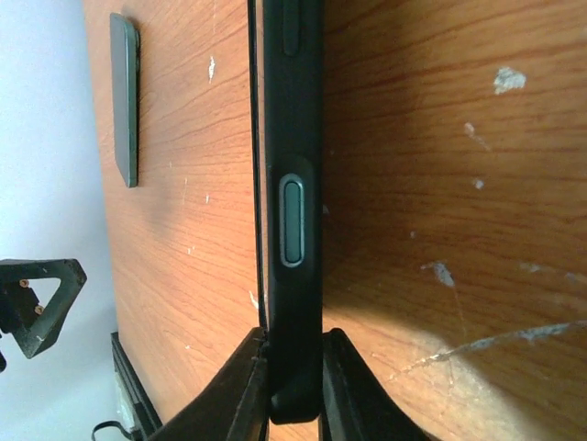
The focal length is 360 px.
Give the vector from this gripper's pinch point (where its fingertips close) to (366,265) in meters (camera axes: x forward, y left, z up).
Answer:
(0.016, -0.021, 0.018)

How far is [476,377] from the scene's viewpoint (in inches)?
3.38

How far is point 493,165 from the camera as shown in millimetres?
77

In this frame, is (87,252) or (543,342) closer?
(543,342)

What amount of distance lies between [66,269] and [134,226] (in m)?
0.180

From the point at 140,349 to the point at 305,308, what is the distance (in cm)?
43.1

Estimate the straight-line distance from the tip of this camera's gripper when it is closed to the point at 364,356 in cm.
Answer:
3.3

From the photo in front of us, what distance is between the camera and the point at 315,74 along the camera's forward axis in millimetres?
68

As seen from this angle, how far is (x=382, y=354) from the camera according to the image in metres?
0.110

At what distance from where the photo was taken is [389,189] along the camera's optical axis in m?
0.101

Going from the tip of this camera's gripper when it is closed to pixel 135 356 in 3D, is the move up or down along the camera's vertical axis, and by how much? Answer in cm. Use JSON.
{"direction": "down", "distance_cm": 15.1}

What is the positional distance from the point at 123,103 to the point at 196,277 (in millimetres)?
184

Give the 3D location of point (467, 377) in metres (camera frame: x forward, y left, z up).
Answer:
(0.088, -0.043, -0.039)

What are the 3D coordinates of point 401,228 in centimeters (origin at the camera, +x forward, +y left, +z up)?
(9.9, -3.0, -0.3)

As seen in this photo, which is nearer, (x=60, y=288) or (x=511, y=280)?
(x=511, y=280)

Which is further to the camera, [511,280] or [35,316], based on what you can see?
[35,316]

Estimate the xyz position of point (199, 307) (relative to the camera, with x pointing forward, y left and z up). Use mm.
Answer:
(243, 63, -60)

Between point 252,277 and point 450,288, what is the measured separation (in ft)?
0.345

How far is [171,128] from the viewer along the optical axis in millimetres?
248

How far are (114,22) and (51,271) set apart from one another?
221mm

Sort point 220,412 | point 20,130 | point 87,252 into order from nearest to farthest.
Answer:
point 220,412 → point 20,130 → point 87,252

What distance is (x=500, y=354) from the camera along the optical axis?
0.264 feet

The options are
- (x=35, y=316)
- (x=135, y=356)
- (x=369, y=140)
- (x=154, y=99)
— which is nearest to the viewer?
(x=369, y=140)

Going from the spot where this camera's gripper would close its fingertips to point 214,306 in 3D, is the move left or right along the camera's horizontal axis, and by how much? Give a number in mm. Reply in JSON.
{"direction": "left", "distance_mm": 50}

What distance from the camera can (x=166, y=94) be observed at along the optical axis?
0.816ft

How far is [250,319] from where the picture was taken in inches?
7.13

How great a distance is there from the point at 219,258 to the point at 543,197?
16.5 centimetres
